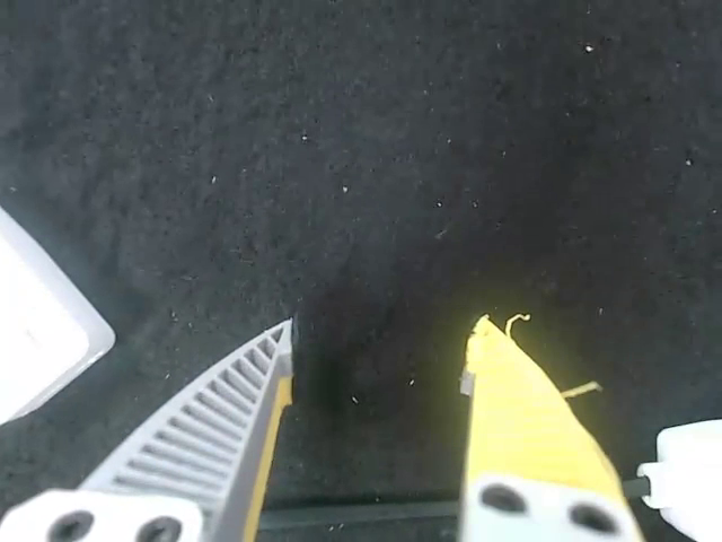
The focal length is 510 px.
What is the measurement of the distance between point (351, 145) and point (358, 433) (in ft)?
0.27

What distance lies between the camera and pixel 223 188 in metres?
0.14

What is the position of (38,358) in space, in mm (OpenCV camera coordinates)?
(-71, 22, 118)

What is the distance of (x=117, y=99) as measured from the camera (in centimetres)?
14.3

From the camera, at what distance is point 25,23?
14.2 cm

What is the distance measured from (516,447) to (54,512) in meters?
0.07

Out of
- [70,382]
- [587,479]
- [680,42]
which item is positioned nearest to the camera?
[587,479]

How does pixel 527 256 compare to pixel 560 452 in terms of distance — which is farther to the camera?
pixel 527 256

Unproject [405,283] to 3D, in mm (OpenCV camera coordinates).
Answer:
(17, 6, 149)

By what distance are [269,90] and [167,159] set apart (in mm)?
35

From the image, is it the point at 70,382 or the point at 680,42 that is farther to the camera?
the point at 680,42

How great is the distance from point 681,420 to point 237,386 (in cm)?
13.5

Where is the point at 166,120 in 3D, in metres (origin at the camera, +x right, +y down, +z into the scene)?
(-0.051, -0.040, 0.144)

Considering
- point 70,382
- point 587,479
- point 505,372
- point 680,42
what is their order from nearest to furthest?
point 587,479 < point 505,372 < point 70,382 < point 680,42

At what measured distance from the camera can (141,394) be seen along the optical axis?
0.14 metres

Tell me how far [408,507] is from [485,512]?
80mm

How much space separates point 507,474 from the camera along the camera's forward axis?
7.8 centimetres

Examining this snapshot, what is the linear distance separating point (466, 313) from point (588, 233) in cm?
4.5

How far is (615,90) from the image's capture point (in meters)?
0.16

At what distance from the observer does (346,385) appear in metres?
0.14

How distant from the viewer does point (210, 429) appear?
0.300 feet

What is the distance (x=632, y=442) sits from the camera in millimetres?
153

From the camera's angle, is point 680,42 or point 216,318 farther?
point 680,42
